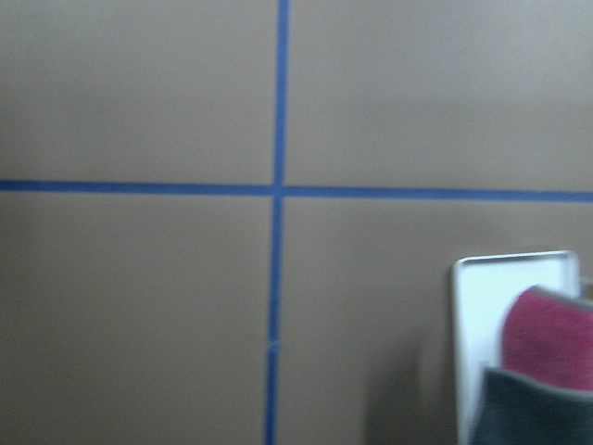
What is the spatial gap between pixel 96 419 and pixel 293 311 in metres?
0.194

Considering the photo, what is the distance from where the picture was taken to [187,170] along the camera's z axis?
0.375 meters

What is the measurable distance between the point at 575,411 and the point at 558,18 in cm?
33.0

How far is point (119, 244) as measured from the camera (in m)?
0.374

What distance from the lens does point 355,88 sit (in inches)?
14.96

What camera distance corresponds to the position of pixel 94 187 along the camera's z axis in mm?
372

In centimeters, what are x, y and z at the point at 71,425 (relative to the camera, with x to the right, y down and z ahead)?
(-19.5, 17.4, 37.3)

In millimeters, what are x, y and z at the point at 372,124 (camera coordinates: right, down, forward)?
(67, -89, 381)

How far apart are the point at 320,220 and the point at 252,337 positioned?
119 millimetres

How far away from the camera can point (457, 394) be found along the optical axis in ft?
1.265

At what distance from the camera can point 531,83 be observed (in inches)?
15.15

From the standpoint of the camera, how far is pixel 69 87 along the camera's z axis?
0.371 m

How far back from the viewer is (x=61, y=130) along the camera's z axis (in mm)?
371

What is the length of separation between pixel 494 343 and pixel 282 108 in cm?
28.2

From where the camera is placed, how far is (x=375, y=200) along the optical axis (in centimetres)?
38.2

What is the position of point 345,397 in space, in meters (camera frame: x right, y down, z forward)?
(0.043, 0.153, 0.382)

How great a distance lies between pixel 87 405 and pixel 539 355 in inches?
14.25

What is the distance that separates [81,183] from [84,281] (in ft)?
0.279
